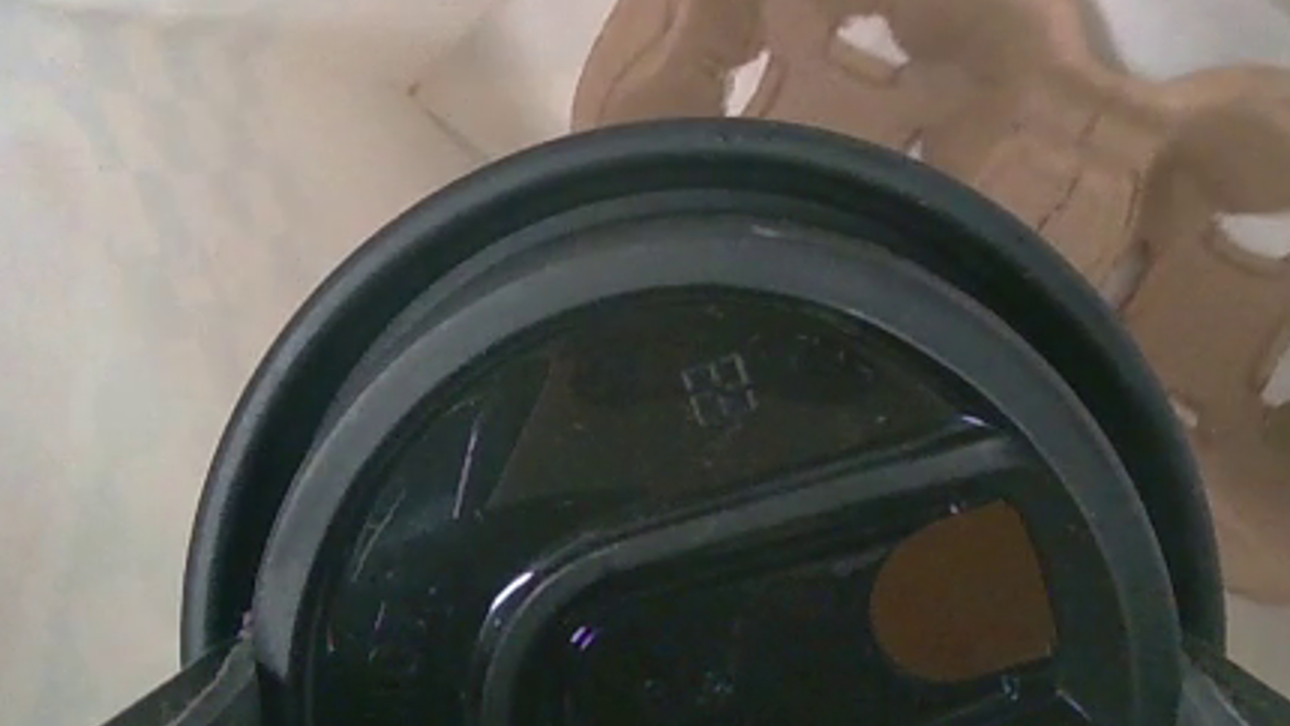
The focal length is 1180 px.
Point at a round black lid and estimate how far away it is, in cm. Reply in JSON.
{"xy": [703, 538], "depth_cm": 8.8}
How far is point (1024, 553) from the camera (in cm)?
8.8
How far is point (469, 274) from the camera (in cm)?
9.6
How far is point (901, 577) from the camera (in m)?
0.091
